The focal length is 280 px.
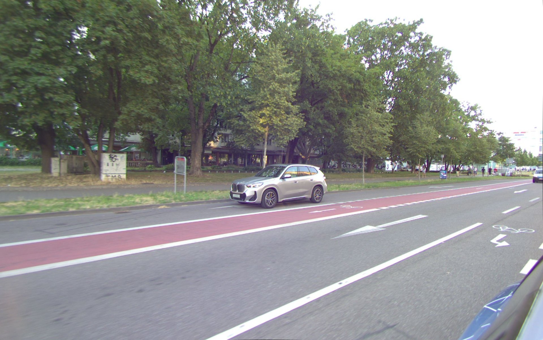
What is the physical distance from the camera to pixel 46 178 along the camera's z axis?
50.3ft

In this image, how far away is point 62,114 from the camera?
1142 cm

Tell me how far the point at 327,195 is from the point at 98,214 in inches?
405

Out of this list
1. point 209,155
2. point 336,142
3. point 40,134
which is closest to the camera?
point 40,134

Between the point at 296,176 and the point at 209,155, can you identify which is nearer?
the point at 296,176

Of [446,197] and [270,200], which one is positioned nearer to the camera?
[270,200]

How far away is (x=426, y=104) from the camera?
28982mm

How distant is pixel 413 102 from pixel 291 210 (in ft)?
93.7

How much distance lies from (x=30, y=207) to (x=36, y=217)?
41.7 inches

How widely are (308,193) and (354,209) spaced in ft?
7.33

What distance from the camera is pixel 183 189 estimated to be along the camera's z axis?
14.3 meters

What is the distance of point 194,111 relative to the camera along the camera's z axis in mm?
20987

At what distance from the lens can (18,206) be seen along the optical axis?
29.1 feet

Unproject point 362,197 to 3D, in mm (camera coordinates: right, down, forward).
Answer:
(4697, 1451, 13866)

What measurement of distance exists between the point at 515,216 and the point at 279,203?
7691mm

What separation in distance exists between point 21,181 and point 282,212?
43.7ft

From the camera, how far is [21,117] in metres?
11.2

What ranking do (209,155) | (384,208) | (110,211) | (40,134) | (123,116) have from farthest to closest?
(209,155) → (40,134) → (123,116) → (384,208) → (110,211)

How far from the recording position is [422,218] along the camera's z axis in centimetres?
817

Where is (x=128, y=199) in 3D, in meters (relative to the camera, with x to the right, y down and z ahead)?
(-5.29, 1.18, 10.68)

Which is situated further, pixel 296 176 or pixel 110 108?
pixel 110 108

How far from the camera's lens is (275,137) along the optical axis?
14.6 meters

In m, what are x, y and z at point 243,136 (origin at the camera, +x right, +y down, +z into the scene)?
(-1.37, -1.58, 15.41)
